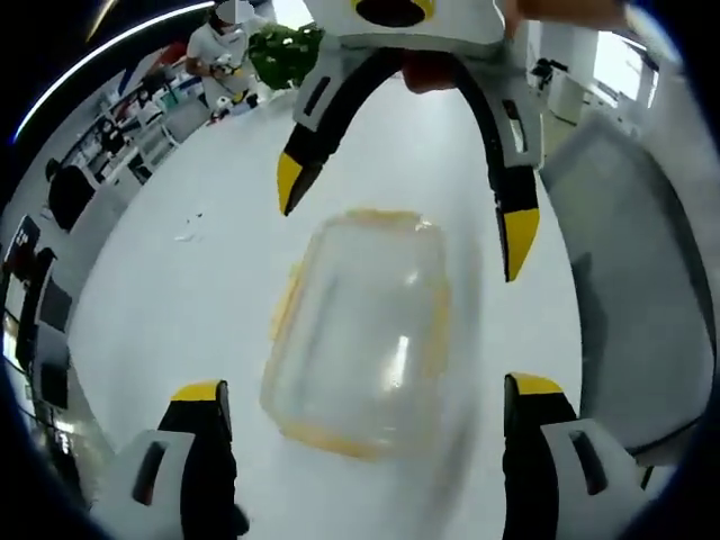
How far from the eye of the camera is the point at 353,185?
1.096 ft

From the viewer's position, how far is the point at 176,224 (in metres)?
0.368

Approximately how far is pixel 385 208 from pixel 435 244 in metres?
0.083

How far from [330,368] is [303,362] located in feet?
0.092

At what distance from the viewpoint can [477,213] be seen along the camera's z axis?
0.927 feet

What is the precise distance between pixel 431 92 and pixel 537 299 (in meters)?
0.633

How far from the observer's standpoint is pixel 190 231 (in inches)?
13.58

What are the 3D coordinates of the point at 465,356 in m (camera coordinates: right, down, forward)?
(0.093, 0.080, 0.200)

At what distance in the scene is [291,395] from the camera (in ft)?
0.650

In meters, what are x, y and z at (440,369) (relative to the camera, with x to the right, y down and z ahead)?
(0.068, 0.090, 0.197)

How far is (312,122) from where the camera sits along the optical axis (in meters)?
0.122

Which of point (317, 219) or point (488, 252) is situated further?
point (317, 219)

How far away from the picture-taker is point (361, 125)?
439mm

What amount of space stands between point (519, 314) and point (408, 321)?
0.120 metres

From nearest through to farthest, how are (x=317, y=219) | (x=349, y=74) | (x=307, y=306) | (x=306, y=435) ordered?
(x=349, y=74) → (x=306, y=435) → (x=307, y=306) → (x=317, y=219)

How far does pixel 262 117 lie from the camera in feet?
1.907
